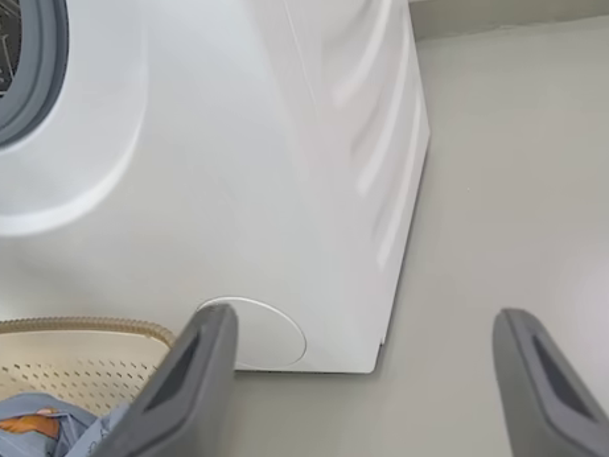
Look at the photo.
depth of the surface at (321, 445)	57.8 centimetres
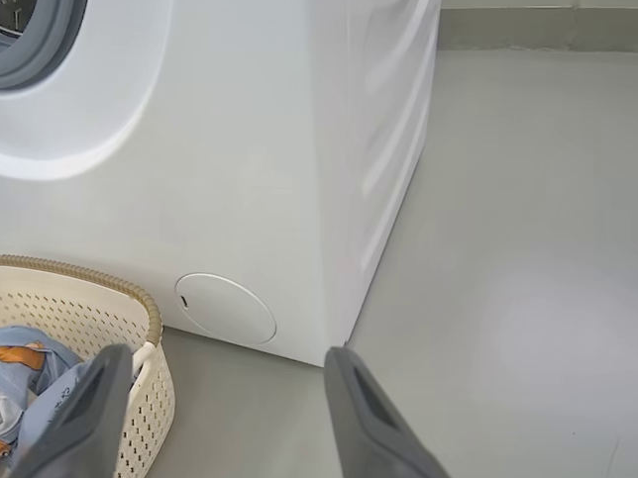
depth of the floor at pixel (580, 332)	51.7 centimetres
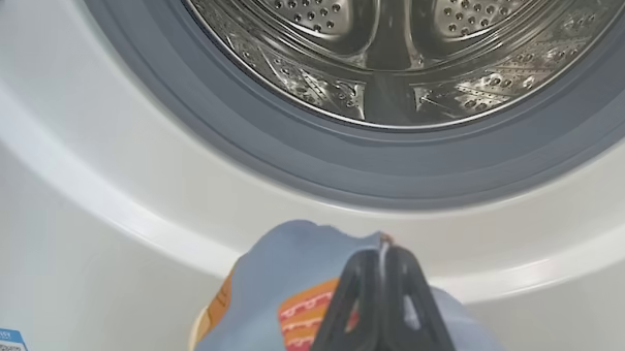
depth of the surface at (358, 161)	31.0 centimetres
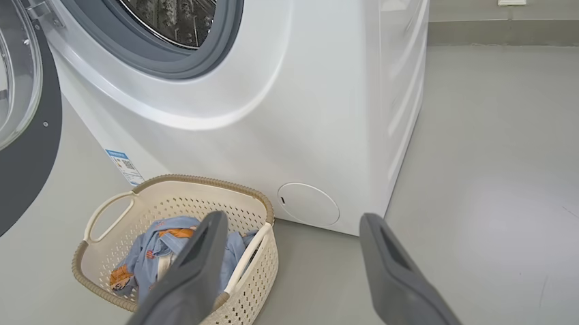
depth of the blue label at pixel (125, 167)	71.6 centimetres
